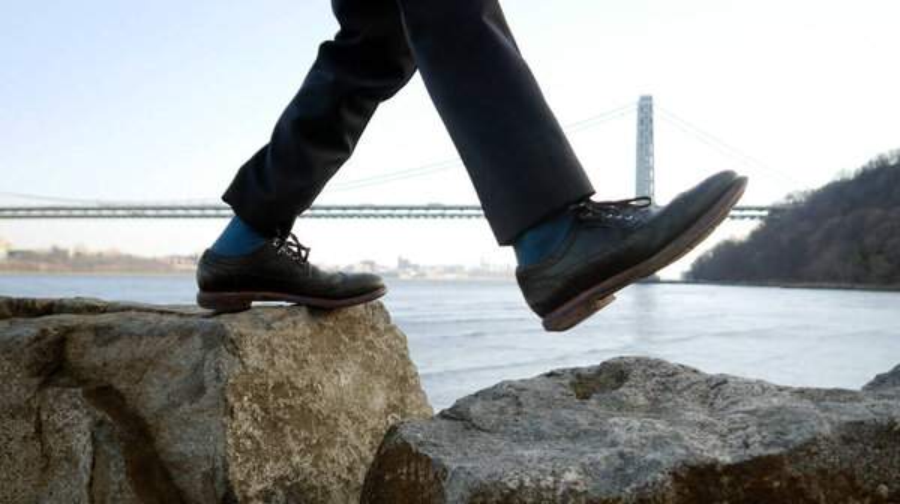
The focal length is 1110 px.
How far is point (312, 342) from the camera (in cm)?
153.6
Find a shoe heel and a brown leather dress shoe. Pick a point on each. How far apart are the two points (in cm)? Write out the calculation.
Shoe heel: pixel (575, 312), depth ≈ 127.4 cm
Brown leather dress shoe: pixel (621, 249), depth ≈ 126.1 cm
Difference in the image plane ≈ 8.9 cm
Depth difference = 127.4 − 126.1 = 1.3 cm
Straight-line distance = √(difference in the image plane² + depth difference²) = √(8.9² + 1.3²) = 9.0 cm
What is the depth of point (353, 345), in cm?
161.4
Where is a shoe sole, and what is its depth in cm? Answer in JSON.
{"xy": [645, 267], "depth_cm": 125.8}
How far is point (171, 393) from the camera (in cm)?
139.3
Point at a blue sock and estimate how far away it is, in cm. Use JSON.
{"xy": [542, 237], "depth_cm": 128.1}
